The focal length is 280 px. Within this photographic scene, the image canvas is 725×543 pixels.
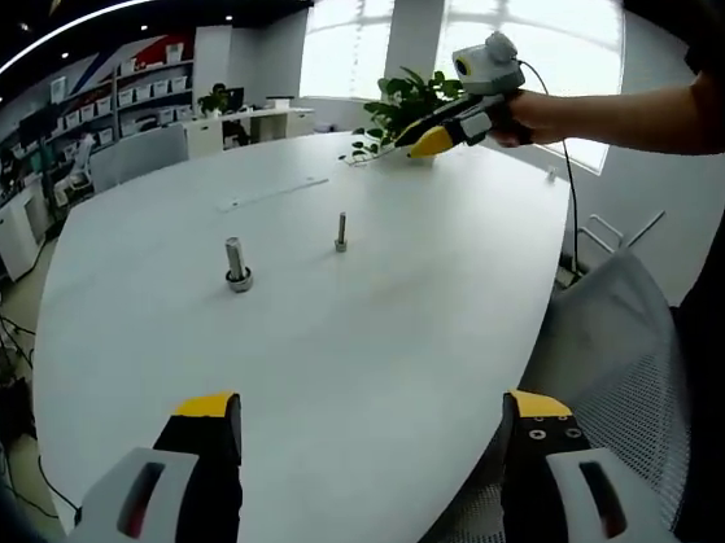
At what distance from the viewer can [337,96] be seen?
3.084 meters

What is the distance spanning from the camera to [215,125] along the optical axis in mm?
1926

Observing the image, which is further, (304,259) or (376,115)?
(376,115)

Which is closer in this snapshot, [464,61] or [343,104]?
[464,61]

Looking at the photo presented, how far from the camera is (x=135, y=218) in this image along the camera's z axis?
18.20 inches

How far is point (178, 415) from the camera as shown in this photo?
0.077 metres

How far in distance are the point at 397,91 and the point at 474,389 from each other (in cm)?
95.1

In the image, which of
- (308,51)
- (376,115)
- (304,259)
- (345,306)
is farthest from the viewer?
(308,51)

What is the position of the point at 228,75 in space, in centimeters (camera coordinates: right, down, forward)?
(-228.2, -338.0, 341.6)

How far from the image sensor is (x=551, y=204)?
0.867 metres

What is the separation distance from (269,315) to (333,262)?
0.131 m

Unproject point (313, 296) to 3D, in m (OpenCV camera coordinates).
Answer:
(-0.060, 0.030, 0.329)

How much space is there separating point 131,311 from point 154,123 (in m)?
3.849

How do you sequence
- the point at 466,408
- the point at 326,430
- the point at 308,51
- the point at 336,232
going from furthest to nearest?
the point at 308,51 > the point at 336,232 > the point at 466,408 > the point at 326,430

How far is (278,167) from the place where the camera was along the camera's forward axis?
0.752 m

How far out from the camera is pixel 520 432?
0.072 metres

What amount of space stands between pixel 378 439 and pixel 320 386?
71mm

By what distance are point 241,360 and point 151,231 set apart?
385 millimetres

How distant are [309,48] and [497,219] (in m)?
4.033

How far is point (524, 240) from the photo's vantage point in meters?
0.539

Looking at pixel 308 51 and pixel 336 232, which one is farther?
pixel 308 51

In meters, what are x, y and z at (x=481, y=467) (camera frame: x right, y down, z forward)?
(0.101, 0.164, 0.172)

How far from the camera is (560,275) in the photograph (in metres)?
1.303
